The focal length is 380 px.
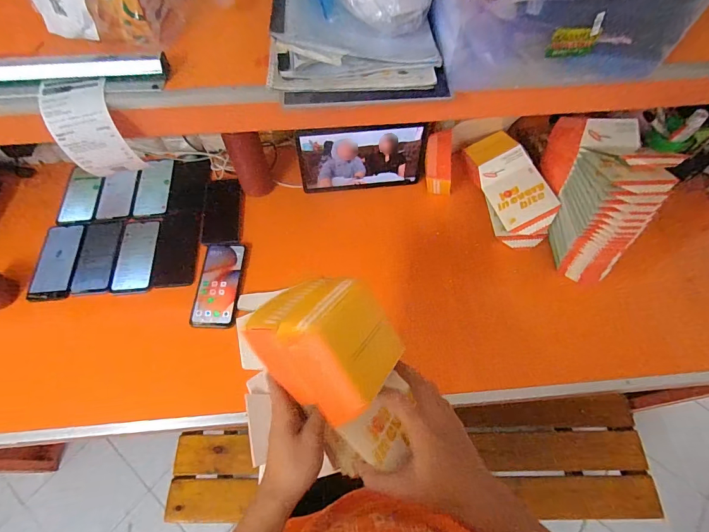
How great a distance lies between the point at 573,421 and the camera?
99.6cm

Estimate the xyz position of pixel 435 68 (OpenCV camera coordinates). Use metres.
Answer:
(0.103, -0.253, 0.490)

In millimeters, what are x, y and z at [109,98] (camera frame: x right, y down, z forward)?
(-301, -206, 470)

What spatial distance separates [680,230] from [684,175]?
0.141m

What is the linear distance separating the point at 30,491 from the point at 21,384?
43.8cm

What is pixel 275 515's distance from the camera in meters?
0.369

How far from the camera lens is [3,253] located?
0.772 meters

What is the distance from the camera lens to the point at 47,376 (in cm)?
106.3

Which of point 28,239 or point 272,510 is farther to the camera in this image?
point 28,239

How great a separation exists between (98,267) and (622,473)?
1264 mm

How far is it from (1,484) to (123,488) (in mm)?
357

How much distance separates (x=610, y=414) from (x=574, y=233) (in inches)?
22.47

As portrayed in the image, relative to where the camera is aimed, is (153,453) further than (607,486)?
Yes

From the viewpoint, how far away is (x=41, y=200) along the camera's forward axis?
83.1 centimetres

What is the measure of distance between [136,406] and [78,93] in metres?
1.072

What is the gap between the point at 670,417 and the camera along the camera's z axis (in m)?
1.229

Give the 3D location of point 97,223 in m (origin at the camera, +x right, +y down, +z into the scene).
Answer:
(-0.505, -0.084, 0.753)

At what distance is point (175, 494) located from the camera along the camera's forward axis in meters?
0.899

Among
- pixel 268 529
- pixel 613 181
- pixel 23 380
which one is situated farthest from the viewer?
pixel 23 380

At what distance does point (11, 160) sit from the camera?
31.18 inches

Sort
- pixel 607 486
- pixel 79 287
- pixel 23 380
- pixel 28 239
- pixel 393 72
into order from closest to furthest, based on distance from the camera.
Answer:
pixel 393 72, pixel 79 287, pixel 28 239, pixel 607 486, pixel 23 380

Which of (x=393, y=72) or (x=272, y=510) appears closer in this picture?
(x=272, y=510)

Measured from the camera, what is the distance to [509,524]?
1.215 feet
